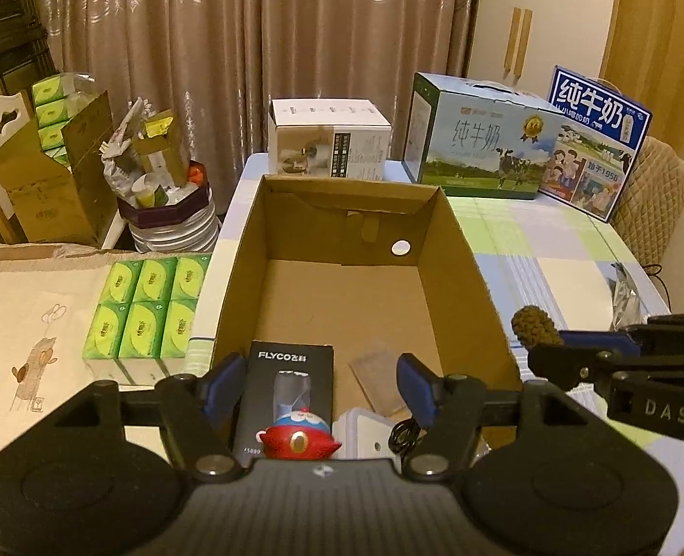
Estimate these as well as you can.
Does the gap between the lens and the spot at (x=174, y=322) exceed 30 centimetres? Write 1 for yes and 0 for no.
1

